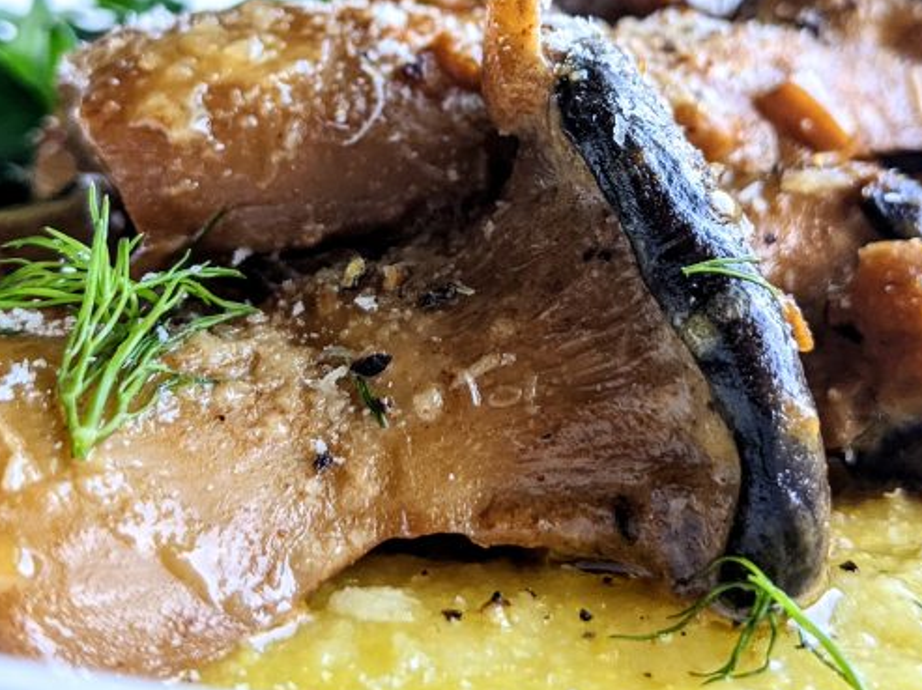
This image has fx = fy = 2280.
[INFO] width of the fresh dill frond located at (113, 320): 2 cm
